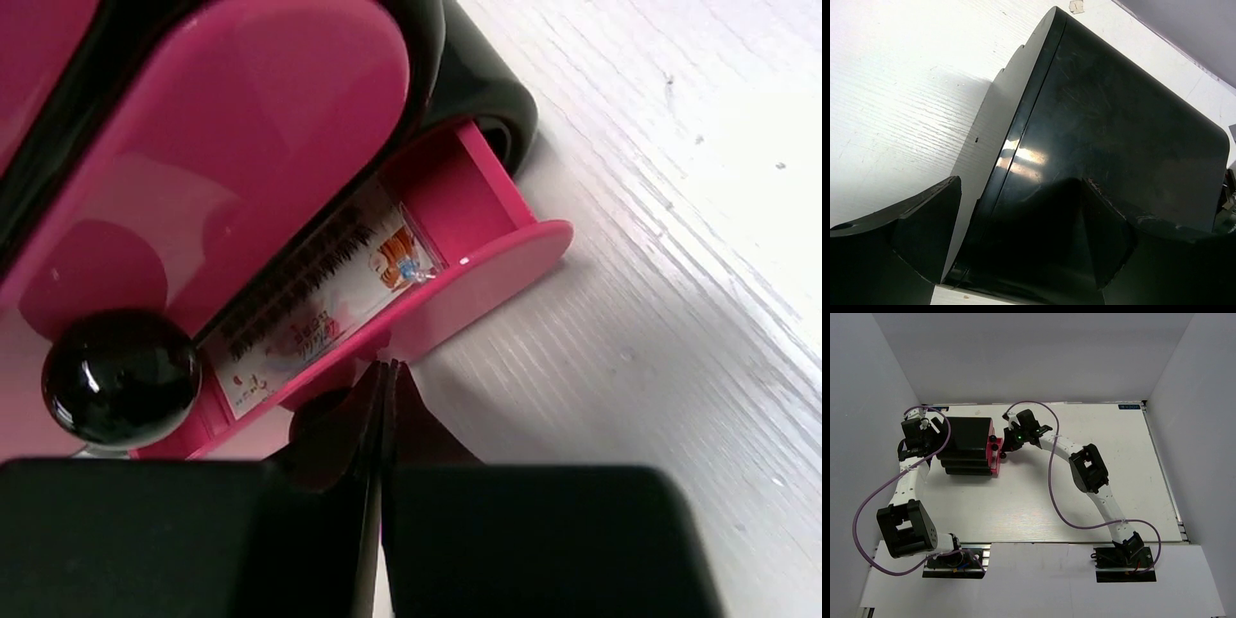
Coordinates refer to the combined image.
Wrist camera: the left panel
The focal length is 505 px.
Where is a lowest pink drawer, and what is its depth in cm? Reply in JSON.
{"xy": [514, 257], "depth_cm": 12.1}
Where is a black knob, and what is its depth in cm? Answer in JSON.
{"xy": [122, 377], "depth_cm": 10.2}
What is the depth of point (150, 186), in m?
0.082
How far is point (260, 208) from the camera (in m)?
0.102
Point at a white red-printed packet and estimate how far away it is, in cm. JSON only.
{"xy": [322, 290], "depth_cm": 16.9}
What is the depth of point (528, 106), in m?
0.127
